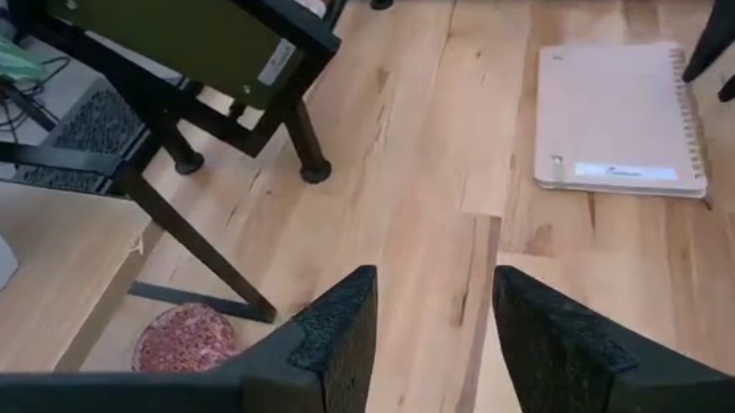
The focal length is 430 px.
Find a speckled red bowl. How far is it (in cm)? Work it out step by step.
Location: (187, 341)
Endpoints: (138, 339), (235, 336)
Apparent size = √((235 - 138)² + (339 - 336)²) = 97 px
Real size ≈ 6.2 cm
Distance from the camera = focal length · real size / apparent size = 430 · 6.2 / 97 = 27.5 cm
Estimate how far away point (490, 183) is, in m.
0.369
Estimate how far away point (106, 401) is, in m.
0.034
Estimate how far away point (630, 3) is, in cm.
48.3
